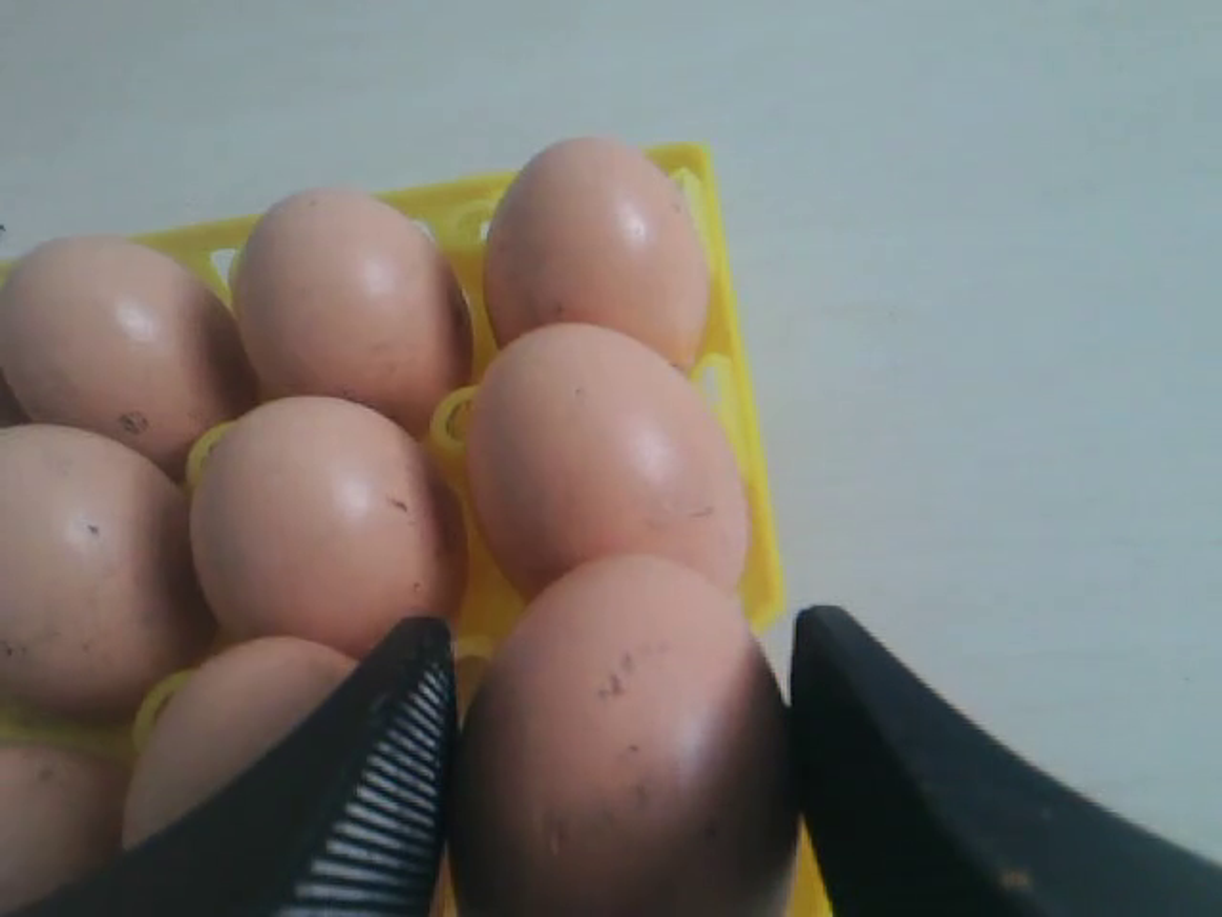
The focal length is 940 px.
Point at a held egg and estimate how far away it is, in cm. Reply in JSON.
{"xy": [621, 763], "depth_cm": 9.3}
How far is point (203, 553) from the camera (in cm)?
14.7
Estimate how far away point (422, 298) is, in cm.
17.1
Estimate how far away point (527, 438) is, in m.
0.138
